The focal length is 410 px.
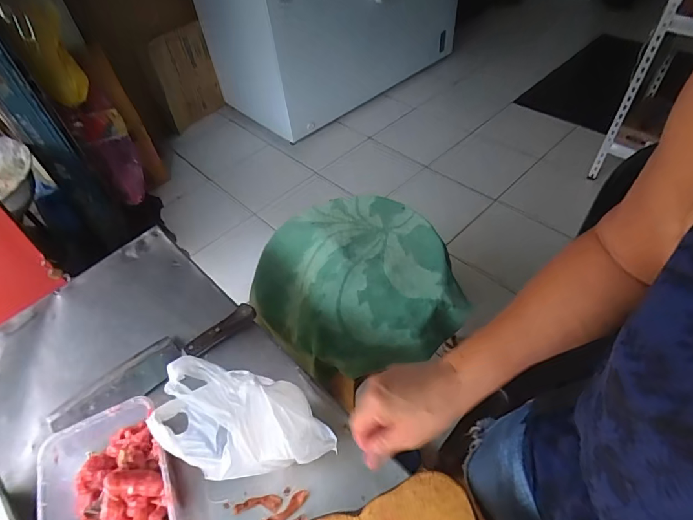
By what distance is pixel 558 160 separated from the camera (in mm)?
2023

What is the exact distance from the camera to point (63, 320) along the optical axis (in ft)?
2.64

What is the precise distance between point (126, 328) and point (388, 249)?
0.58m

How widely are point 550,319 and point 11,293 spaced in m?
1.56

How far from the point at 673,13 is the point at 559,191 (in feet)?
2.39

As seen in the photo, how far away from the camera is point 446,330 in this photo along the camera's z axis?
915 millimetres

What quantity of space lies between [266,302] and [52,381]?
422 millimetres

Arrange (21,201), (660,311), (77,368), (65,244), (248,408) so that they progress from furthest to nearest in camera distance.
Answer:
1. (65,244)
2. (21,201)
3. (77,368)
4. (248,408)
5. (660,311)

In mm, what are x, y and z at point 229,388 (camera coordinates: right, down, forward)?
(-137, 149, 481)

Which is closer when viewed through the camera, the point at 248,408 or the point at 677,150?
the point at 677,150

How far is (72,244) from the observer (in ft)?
5.44

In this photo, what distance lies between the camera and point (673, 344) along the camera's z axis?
21.2 centimetres

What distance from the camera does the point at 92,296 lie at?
2.719 feet

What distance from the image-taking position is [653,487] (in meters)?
0.24

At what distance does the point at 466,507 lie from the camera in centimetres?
48.2

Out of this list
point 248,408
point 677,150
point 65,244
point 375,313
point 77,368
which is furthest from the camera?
point 65,244

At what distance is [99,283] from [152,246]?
129 mm

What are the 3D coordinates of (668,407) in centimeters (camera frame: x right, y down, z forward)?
(16.8, 7.7, 21.6)

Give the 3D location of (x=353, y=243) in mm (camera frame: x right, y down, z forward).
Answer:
(18, -40, 1004)

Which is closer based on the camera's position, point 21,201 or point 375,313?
point 375,313

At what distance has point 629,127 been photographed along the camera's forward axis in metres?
1.69

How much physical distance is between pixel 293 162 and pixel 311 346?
5.059ft

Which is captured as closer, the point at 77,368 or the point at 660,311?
the point at 660,311
